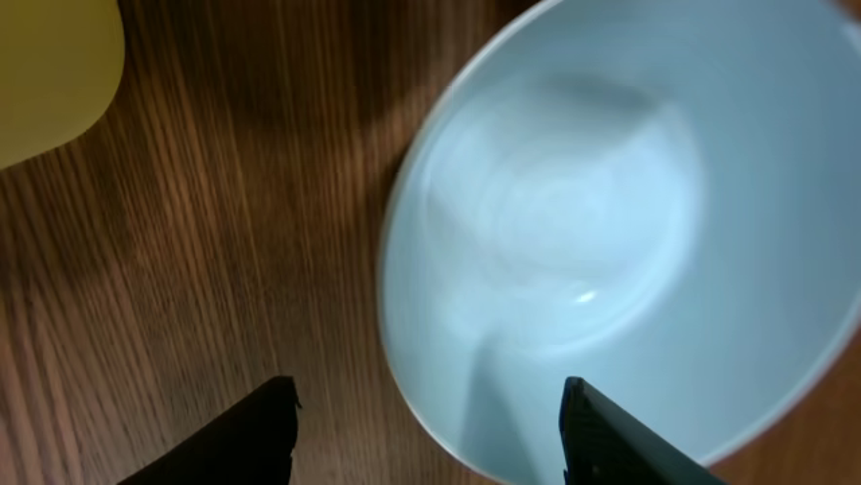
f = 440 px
The off-center distance of the white bowl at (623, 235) from the gripper centerline is six centimetres to the right.
The remaining forward travel before the fingers are even with the white bowl is six centimetres.
